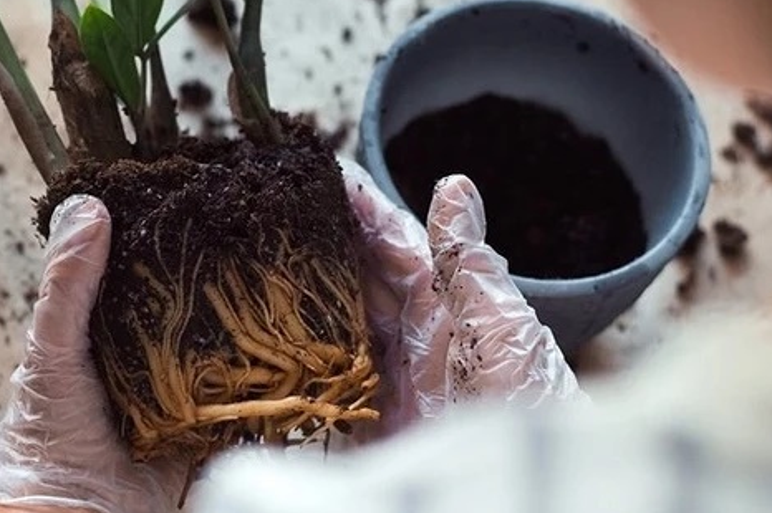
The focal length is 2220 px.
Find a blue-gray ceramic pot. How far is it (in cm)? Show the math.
Location: (572, 86)
Endpoints: (426, 17), (688, 232)
Size in the image = √((688 − 426)² + (232 − 17)²) = 339 px
True size ≈ 14.5 cm
Distance = focal length × true size / size in the image = 2220 × 14.5 / 339 = 95.0 cm
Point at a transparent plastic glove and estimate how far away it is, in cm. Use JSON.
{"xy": [75, 404], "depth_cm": 80.7}
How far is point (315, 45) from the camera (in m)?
1.04
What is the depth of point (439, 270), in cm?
82.8
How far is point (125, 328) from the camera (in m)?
0.79
